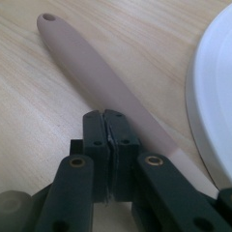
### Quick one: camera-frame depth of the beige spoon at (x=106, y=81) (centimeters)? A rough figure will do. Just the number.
10

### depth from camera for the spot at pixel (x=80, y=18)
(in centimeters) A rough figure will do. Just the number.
16

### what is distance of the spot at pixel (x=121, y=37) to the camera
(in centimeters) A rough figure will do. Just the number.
15

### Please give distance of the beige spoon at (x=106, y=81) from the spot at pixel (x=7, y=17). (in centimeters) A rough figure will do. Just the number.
12

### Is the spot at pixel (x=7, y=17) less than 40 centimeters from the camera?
Yes.

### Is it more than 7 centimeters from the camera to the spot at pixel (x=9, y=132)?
Yes.

